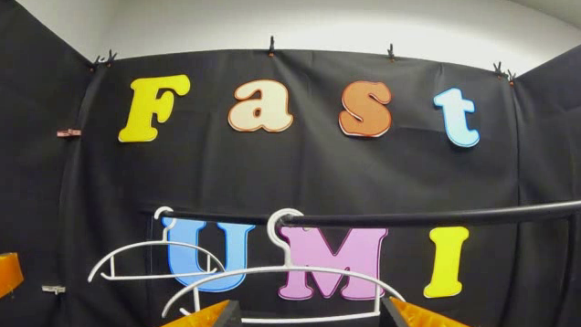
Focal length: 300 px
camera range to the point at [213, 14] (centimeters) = 167
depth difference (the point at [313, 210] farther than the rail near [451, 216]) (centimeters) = 66
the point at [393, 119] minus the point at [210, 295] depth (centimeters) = 19
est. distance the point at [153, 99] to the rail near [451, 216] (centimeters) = 110
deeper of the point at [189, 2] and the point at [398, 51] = point at [189, 2]
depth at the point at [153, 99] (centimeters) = 103
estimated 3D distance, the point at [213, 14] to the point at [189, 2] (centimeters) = 31
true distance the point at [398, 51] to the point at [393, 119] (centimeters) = 45
